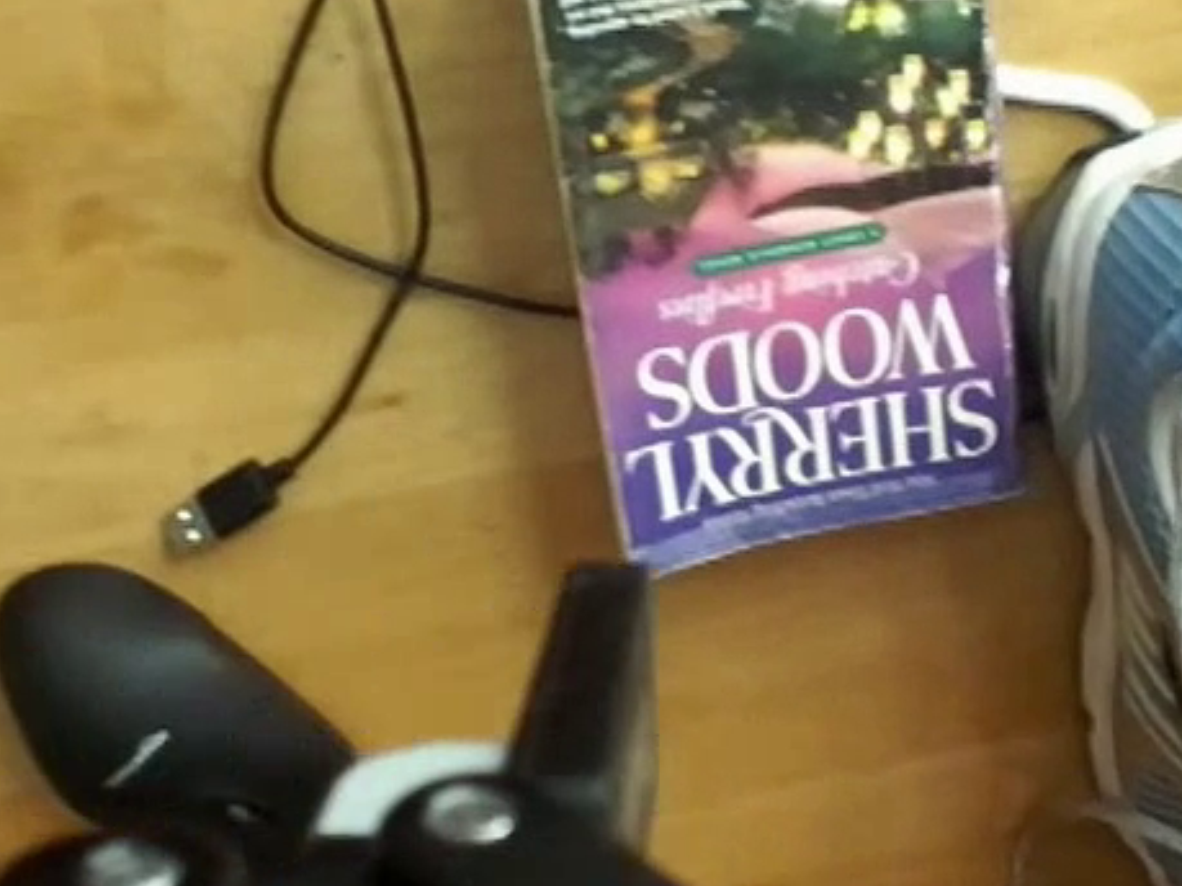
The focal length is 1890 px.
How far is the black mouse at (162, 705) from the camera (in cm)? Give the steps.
Physical span ≈ 6.0 cm
Opposite edges: (74, 810), (225, 633)
Apparent span = √((225 - 74)² + (810 - 633)²) = 233 px
Distance from the camera = focal length · physical span / apparent span = 1890 · 6.0 / 233 = 48.7 cm
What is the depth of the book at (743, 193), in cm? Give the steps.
Physical span ≈ 10.4 cm
Opposite edges: (567, 218), (1001, 157)
Apparent span = √((1001 - 567)² + (218 - 157)²) = 438 px
Distance from the camera = focal length · physical span / apparent span = 1890 · 10.4 / 438 = 44.9 cm
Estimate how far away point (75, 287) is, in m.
0.48
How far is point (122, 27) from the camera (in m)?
0.46
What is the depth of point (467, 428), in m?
0.50
